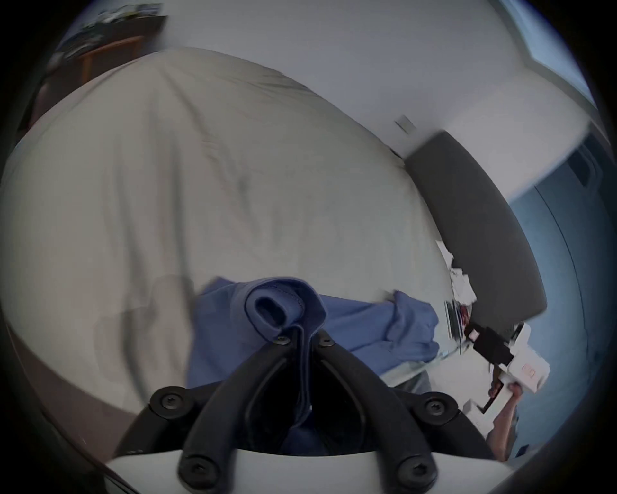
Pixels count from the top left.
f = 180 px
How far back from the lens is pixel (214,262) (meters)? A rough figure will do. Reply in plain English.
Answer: The range from the camera to pixel (214,262) is 0.22 meters.
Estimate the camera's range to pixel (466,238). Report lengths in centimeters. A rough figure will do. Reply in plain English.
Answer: Pixel (466,238) has a depth from the camera of 79 centimeters.
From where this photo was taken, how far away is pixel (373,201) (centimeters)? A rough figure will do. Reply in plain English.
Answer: In this image, the depth of pixel (373,201) is roughly 58 centimeters.
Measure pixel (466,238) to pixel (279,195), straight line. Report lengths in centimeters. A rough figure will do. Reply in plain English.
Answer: distance from pixel (466,238) to pixel (279,195) is roughly 105 centimeters
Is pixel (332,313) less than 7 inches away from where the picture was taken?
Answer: No
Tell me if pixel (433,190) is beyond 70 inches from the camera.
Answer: No
